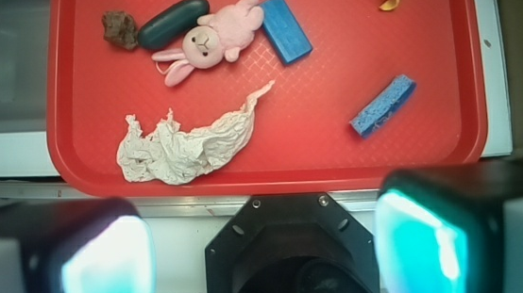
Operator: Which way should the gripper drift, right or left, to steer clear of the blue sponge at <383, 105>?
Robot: Left.
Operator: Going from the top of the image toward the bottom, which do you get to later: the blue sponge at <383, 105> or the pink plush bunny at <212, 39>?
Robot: The blue sponge.
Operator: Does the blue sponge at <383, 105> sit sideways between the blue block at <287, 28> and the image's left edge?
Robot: No.
